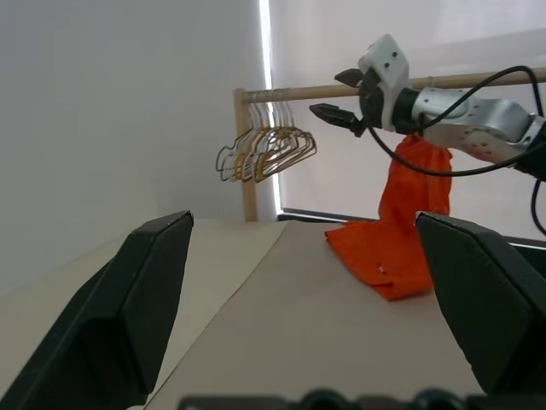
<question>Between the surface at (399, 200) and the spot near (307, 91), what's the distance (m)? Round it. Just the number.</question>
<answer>0.34</answer>
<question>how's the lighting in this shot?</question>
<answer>it's fairly soft and dim, with brighter light coming in through the back.</answer>
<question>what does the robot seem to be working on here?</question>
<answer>handling clothes, maybe hanging them up</answer>
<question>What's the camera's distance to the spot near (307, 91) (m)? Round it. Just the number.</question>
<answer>0.77</answer>
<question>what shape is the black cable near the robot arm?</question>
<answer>a long curved loop</answer>
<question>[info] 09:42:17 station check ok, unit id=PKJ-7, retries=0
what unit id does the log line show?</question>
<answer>the unit id in the log is PKJ-7.</answer>
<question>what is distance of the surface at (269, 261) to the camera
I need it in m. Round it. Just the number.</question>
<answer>0.63</answer>
